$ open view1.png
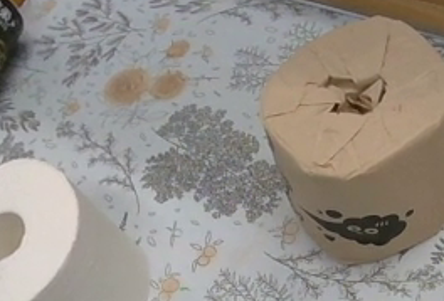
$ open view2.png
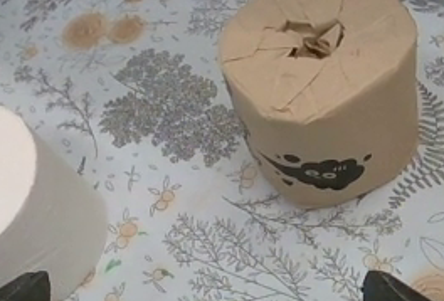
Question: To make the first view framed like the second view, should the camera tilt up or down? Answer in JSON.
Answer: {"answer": "down"}

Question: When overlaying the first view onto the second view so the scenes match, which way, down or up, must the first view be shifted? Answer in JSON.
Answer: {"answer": "up"}

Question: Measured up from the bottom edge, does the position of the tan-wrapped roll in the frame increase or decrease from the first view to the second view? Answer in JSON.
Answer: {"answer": "increase"}

